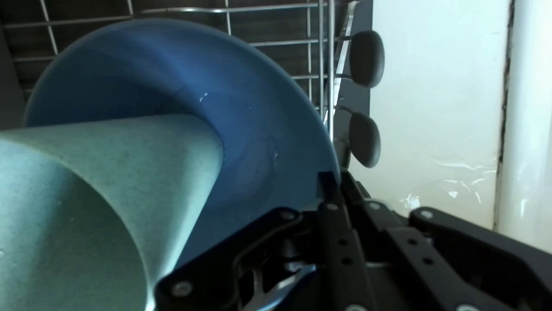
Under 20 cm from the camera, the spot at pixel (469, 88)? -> No.
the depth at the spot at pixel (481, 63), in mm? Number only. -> 331
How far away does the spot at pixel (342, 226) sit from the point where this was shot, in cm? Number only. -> 10.7
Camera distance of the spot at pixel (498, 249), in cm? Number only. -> 10.0
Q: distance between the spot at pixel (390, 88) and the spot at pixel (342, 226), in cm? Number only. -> 27.8
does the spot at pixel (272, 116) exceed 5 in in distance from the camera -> Yes.
